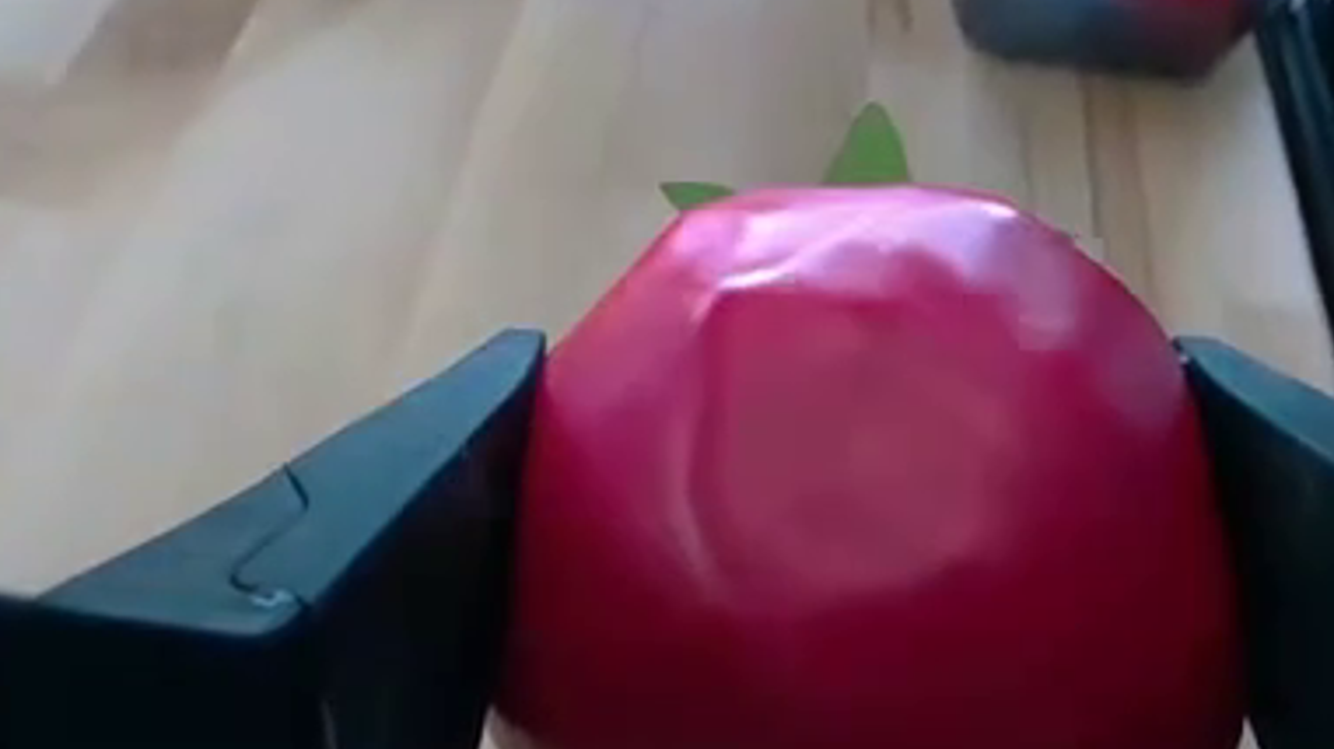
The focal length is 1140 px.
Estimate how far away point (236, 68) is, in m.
0.40
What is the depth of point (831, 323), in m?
0.09
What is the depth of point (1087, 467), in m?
0.08
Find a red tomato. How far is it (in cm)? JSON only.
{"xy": [873, 603], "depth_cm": 7.5}
